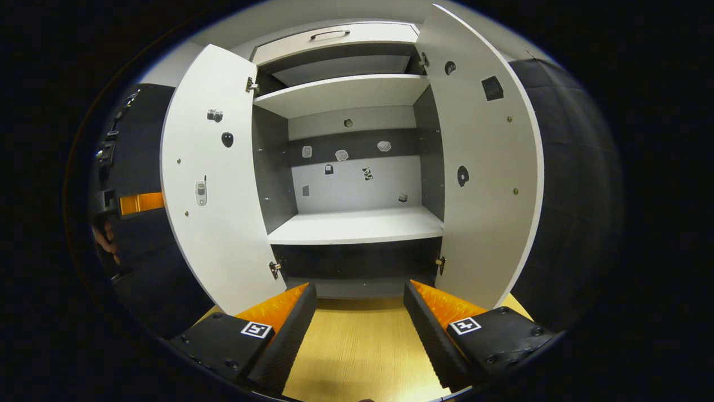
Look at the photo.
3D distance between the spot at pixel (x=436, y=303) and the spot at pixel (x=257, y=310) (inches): 4.8
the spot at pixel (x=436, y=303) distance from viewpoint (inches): 3.7
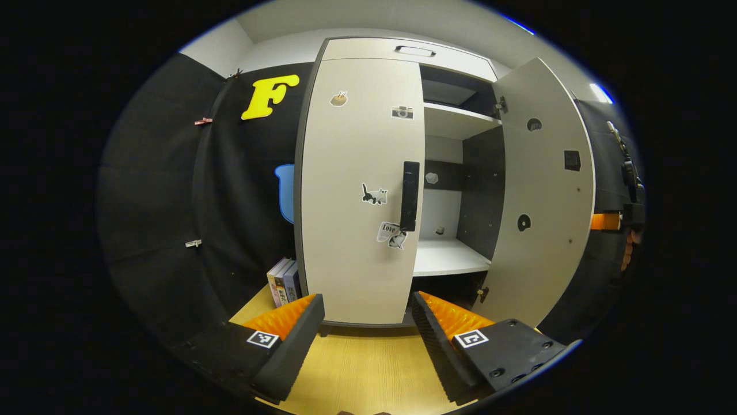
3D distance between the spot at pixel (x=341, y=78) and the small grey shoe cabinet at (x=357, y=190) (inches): 12.2
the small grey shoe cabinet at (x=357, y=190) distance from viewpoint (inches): 14.2
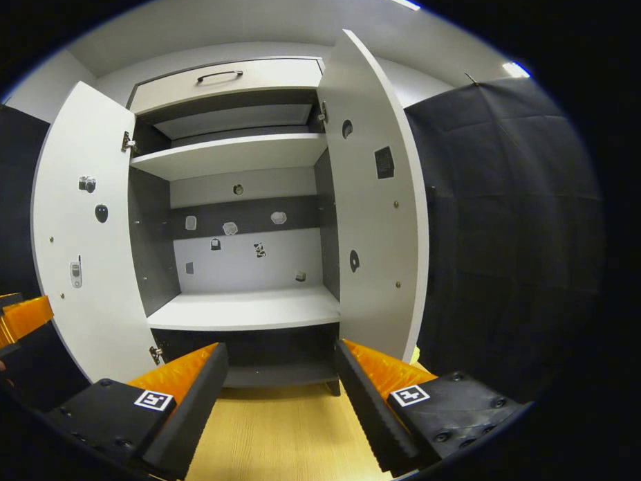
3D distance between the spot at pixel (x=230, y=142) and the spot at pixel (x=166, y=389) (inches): 15.4
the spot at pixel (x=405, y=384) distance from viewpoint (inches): 3.2
